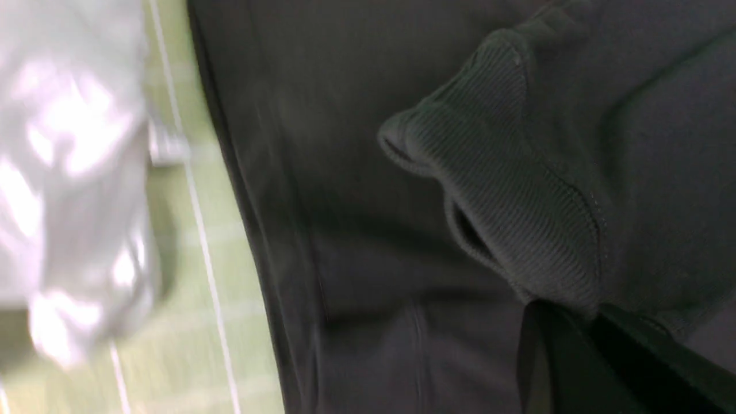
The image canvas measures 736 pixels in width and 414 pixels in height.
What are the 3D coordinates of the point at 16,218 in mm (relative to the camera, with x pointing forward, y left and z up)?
(171, 116, -2)

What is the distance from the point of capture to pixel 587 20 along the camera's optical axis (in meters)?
0.25

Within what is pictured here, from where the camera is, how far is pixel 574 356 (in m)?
0.10

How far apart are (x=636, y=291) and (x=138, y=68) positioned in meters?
0.24

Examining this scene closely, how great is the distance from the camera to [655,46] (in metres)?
0.26

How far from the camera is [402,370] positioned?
0.25 metres

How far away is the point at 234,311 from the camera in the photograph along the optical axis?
0.787ft

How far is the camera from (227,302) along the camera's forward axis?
0.784 feet

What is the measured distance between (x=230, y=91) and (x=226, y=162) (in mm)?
32

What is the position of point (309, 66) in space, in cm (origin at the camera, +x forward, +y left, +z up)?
(24.1, 2.8, 6.8)

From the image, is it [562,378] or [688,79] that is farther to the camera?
[688,79]

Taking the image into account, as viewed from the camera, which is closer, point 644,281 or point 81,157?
point 81,157

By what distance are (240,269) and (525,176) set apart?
0.532 ft

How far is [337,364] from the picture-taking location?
24.9cm

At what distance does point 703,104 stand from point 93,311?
29.3 centimetres

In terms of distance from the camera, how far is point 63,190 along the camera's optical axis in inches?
7.13

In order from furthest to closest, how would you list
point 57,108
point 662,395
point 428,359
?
point 428,359 → point 57,108 → point 662,395

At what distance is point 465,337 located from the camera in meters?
0.26

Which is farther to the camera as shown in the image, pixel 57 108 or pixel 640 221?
pixel 640 221

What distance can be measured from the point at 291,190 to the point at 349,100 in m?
0.05

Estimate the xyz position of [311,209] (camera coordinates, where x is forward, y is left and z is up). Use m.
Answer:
(0.243, 0.027, 0.002)

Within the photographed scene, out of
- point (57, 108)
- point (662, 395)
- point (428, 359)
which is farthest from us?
point (428, 359)

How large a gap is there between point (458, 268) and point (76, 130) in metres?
0.17
